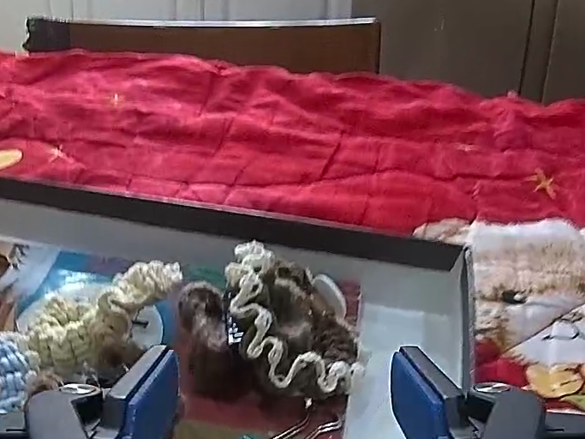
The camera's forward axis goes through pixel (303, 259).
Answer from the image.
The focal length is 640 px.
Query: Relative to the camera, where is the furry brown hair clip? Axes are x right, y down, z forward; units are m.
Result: (-0.003, 0.049, 0.234)
